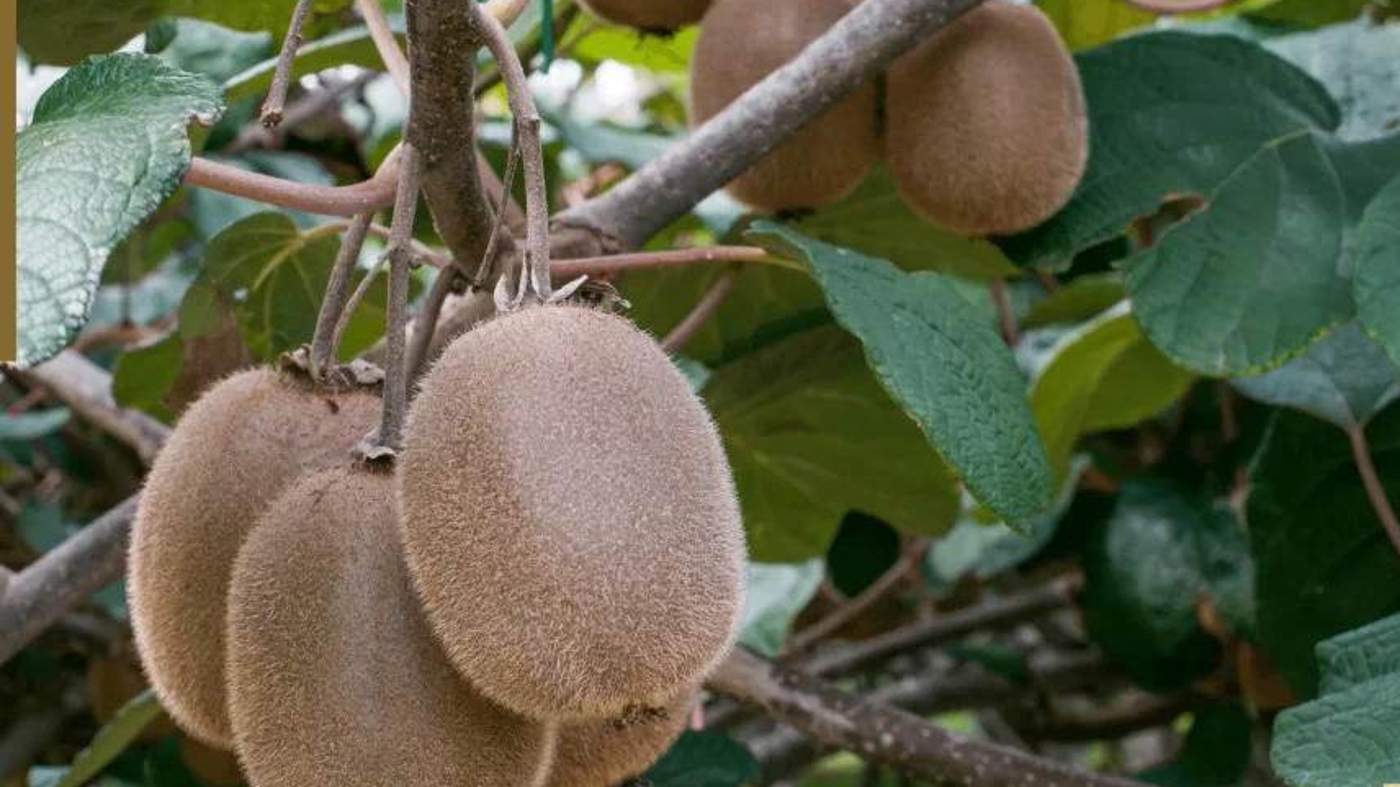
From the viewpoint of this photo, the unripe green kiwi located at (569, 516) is 37 cm away.
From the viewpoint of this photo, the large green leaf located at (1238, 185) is 55 cm away.
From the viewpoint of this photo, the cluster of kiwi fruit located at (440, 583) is 37 cm away.
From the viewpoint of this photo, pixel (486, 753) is 38 cm away.
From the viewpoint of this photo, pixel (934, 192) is 52 cm away.
